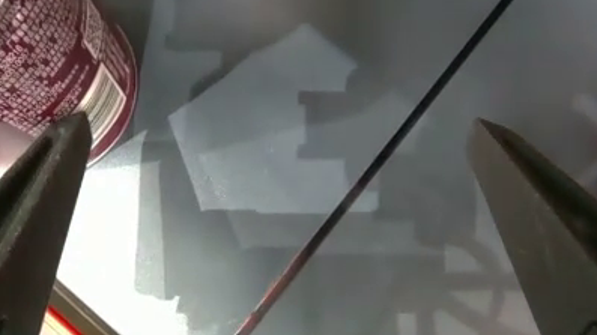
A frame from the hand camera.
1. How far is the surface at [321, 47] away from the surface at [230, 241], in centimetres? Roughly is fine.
8 cm
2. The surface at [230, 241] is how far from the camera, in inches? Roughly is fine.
7 in
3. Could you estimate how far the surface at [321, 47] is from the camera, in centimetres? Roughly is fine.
19 cm
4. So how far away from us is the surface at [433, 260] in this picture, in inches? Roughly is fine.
7 in
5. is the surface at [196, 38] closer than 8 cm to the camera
no
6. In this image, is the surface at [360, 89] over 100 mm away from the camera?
yes
